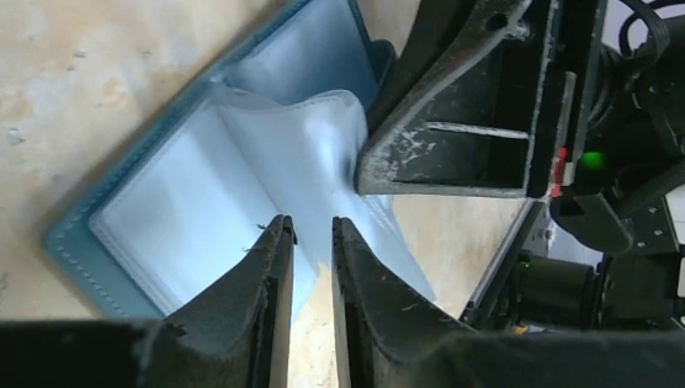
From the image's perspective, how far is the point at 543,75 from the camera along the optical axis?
0.201 meters

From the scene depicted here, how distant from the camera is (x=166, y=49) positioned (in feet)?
0.540

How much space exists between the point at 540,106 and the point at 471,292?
25.3 cm

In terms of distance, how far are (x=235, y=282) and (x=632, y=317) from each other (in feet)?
1.294

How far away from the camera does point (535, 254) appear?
1.753ft

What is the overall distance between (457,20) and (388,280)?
0.445 feet

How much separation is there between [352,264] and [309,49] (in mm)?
119

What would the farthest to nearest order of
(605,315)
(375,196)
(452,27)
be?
(605,315)
(452,27)
(375,196)

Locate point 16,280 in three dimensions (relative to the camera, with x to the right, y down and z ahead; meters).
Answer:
(-0.085, 0.023, 0.135)

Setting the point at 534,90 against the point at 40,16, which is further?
the point at 534,90

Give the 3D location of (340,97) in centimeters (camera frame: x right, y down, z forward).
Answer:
(-0.1, -2.9, 16.0)

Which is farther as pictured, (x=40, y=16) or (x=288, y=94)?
(x=288, y=94)

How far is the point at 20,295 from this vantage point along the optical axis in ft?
0.447

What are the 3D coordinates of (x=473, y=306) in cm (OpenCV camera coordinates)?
(10.2, 8.7, 43.1)

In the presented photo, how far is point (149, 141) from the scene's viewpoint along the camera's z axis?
16.4cm

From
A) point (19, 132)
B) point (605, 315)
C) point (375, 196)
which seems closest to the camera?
point (19, 132)

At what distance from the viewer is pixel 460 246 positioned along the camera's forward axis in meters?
0.400

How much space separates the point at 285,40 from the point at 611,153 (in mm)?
195

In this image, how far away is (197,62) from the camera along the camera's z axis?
176 mm

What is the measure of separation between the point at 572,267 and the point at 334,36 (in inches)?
13.89

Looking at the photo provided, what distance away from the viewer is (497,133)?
0.196m

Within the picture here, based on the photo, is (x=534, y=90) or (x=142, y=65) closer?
(x=142, y=65)

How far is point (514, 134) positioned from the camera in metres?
0.200
